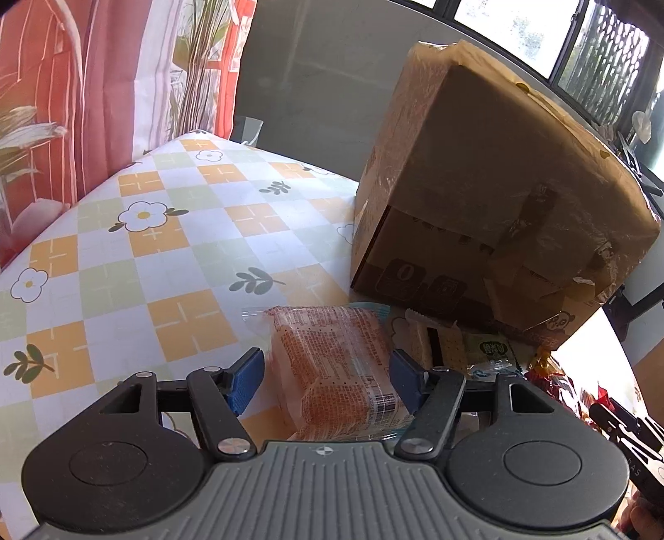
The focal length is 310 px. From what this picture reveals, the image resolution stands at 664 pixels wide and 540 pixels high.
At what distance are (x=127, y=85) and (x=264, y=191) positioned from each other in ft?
0.85

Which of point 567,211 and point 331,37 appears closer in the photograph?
point 567,211

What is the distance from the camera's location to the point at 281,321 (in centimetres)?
19.3

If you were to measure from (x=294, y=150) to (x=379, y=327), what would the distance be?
1.40 meters

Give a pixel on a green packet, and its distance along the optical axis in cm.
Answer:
[494,349], 26.7 cm

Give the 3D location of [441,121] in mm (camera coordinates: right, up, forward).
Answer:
(77, 106, 175)

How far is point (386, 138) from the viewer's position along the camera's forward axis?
288mm

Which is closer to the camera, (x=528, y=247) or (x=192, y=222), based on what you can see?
(x=528, y=247)

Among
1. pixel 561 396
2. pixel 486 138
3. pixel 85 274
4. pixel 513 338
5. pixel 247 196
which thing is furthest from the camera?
pixel 247 196

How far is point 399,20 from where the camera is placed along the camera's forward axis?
95.8cm

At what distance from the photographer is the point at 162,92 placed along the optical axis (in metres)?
0.38

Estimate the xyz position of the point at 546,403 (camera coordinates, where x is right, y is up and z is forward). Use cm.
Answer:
(6.3, -3.5, 6.7)

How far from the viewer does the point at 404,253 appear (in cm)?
25.0

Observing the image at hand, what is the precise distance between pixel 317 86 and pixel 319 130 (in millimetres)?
220

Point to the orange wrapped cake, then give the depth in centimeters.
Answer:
(336, 370), 17.3 centimeters

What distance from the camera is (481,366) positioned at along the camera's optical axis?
24.2 centimetres

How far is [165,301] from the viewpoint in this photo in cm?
22.1

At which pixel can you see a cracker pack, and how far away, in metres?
[440, 345], 0.246 metres

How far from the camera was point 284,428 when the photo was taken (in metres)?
0.18

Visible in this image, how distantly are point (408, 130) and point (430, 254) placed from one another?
0.333ft
